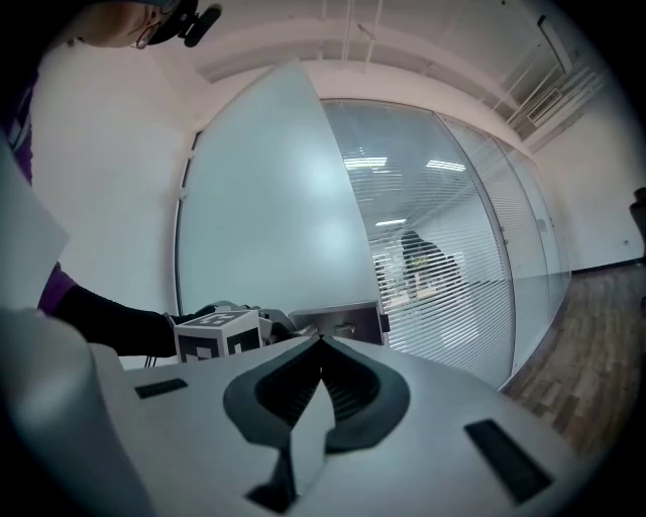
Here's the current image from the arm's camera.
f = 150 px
(1) I want to know how far the surface at <249, 299> is from the surface at <355, 223>. (Unit: centimeters) A rough figure will do.
Solution: 54
(2) If I drew a straight line from the surface at <457, 214> to the surface at <414, 315>, how long would it be (centimeters)? A rough figure will do.
Solution: 64
(3) Tell me the distance between the surface at <265, 172> and the surface at <334, 131>. (Unit: centimeters) A rough figure will do.
Solution: 49
(4) Compute the depth of the surface at <334, 131> in camera coordinates. (Unit: centimeters) A rough figure will do.
Solution: 75
